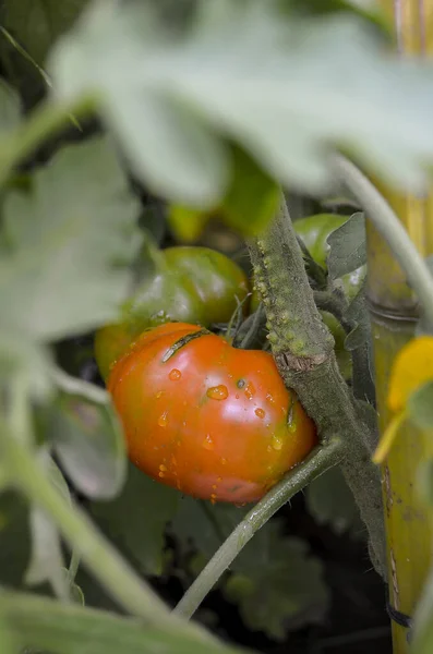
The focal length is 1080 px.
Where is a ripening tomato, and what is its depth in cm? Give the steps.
Location: (208, 414)
Edges: (119, 360), (293, 464)
Apparent size = sqrt((293 - 119)^2 + (464 - 360)^2) = 203 px
Physical size: about 7.8 cm
Depth = focal length * physical size / apparent size = 1080 * 7.8 / 203 = 41.5 cm
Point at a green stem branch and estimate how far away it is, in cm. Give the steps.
Location: (314, 368)
Edges: (265, 234), (383, 571)
Apparent size = sqrt((383 - 265)^2 + (571 - 234)^2) = 357 px
Physical size: about 13.2 cm
Depth = focal length * physical size / apparent size = 1080 * 13.2 / 357 = 39.9 cm
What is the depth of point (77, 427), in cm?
29.7
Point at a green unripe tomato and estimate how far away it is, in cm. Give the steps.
Location: (176, 299)
Edges: (95, 347), (236, 264)
Apparent size = sqrt((236 - 95)^2 + (347 - 264)^2) = 164 px
Physical size: about 7.5 cm
Depth = focal length * physical size / apparent size = 1080 * 7.5 / 164 = 49.4 cm
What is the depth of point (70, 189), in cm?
27.8
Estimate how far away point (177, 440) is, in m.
0.406
